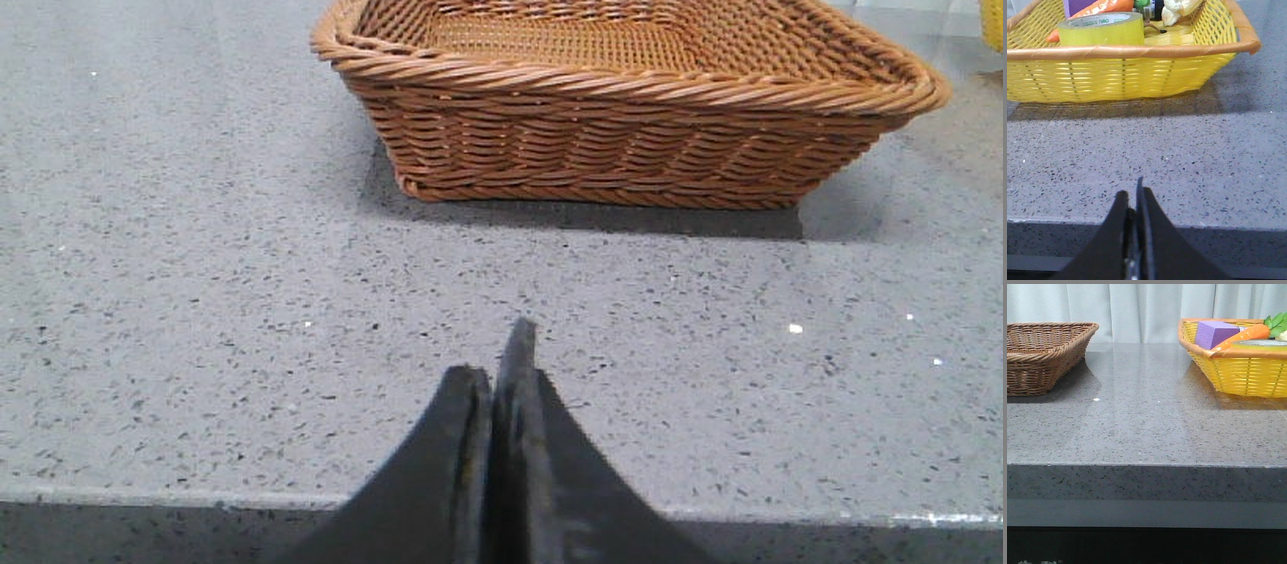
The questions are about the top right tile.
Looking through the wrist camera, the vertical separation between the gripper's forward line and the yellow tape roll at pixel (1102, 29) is 6.6 centimetres up.
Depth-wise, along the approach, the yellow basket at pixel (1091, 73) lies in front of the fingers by 16.0 centimetres.
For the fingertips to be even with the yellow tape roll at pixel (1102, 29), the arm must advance 24.9 centimetres.
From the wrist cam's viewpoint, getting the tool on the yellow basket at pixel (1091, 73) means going up.
